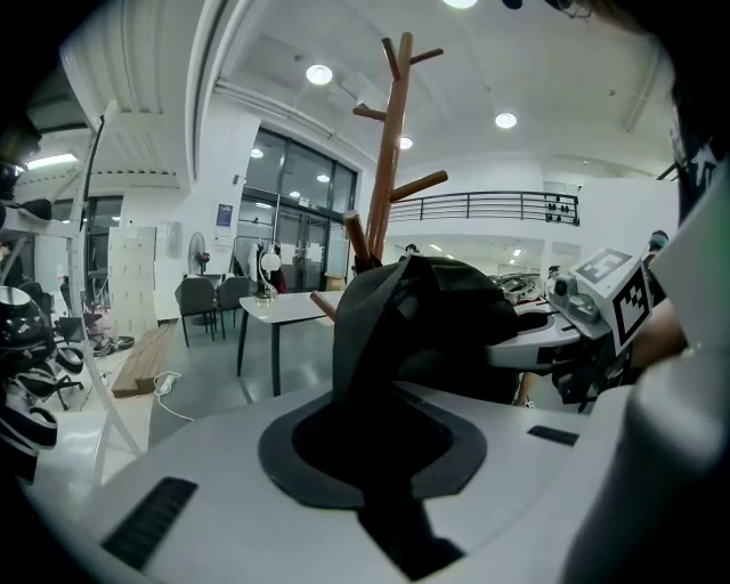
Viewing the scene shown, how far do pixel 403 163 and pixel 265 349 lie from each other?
21.495 feet

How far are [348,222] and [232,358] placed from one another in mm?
2088

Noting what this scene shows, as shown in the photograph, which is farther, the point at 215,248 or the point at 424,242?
the point at 424,242

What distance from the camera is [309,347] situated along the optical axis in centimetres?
215.1

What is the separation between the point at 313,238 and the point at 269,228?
4.149ft

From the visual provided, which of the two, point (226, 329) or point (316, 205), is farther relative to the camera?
point (316, 205)

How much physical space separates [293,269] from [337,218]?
2095 millimetres

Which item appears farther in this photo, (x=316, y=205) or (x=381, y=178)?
(x=316, y=205)

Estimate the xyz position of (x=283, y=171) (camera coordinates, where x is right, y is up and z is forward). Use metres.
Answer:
(-2.038, 3.135, 3.634)

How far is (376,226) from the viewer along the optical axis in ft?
0.789

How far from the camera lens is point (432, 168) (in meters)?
4.588

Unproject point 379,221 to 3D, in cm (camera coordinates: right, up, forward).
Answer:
(2.4, 10.5, 24.0)

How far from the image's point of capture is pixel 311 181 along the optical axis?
428.0 cm

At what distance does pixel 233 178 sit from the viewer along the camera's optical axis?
266.5 centimetres

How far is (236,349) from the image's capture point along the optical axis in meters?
1.718

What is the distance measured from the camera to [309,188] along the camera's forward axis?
4.270 metres

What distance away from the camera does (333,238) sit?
516.6 centimetres

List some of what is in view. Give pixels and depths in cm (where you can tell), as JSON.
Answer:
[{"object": "rack", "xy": [390, 159], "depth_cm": 22.7}, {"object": "backpack", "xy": [434, 325]}, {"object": "strap", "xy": [383, 456]}]
